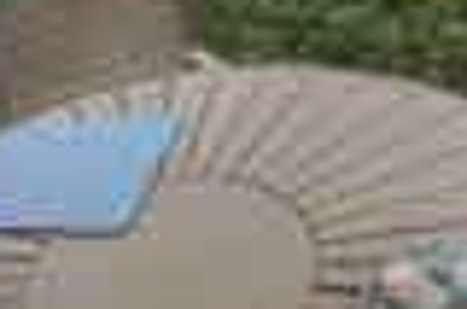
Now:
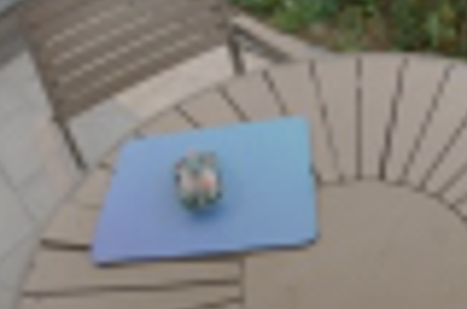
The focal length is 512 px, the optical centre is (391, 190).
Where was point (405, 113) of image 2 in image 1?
[292, 118]
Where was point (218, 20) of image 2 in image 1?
[172, 50]
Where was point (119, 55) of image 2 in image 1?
[68, 72]
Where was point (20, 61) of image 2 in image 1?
hidden
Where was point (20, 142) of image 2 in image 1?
hidden
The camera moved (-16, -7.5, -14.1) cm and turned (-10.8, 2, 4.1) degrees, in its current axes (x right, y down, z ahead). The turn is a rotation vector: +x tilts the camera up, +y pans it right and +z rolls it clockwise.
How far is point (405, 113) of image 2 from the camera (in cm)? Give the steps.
Match in image 1: (292, 118)
Lens distortion: small
With the camera's turn undone = (292, 118) rotated by (10.8, -2, -4.1) degrees = (260, 23)
Shift in x = 260 - 405 = -145 px
Pixels from centre = 260 - 391 = -131 px
Depth = (focal length * move right - pixels from centre * move ahead) / shift = (512 * (-16) - (-131) * (-14.1)) / (-145) = (-8192 - 1847.1) / (-145) = -10039.1 / (-145) = 69.2 cm
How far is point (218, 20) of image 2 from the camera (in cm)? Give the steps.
Match in image 1: (172, 50)
Lens distortion: too large to triangulate
Estimated depth: about 112.0 cm
